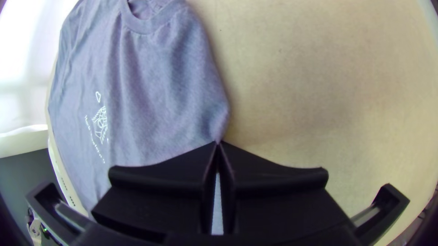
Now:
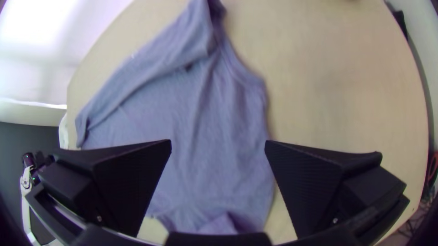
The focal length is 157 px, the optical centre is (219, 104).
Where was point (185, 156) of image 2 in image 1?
hidden
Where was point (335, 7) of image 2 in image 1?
out of view
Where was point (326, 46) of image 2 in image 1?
out of view
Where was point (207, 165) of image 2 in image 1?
hidden
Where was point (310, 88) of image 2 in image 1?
[294, 66]
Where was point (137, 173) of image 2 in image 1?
on the gripper
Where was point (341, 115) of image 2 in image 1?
[351, 107]
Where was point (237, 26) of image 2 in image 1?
out of view
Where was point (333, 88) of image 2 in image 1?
[335, 62]
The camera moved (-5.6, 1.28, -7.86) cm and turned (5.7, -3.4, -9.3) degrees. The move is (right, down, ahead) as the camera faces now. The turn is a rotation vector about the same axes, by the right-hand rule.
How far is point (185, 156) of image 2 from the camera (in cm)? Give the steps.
Same point in image 1: hidden, so can't triangulate
Estimated depth ≈ 23.1 cm
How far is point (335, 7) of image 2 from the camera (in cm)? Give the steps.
Same point in image 1: out of view, so can't triangulate
Estimated depth ≈ 15.7 cm
